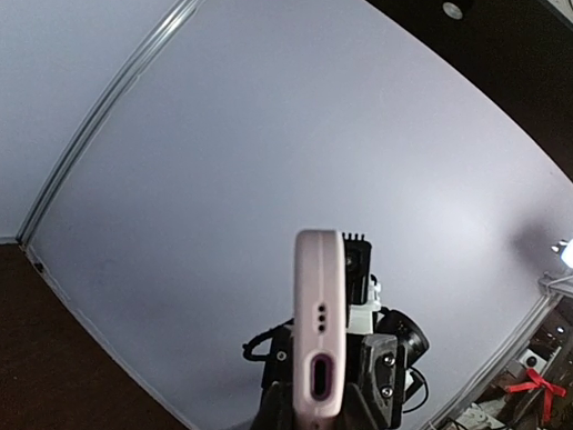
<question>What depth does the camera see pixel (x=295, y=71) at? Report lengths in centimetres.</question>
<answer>about 73.7 centimetres</answer>
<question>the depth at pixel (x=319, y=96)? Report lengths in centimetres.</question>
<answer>about 72.9 centimetres</answer>
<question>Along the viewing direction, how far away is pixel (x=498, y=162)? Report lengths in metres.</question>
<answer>about 0.671 metres</answer>
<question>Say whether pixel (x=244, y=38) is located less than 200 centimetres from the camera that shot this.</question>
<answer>yes</answer>
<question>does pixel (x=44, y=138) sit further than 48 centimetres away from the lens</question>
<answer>yes</answer>
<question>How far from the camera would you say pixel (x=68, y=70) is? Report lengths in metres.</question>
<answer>about 0.634 metres</answer>
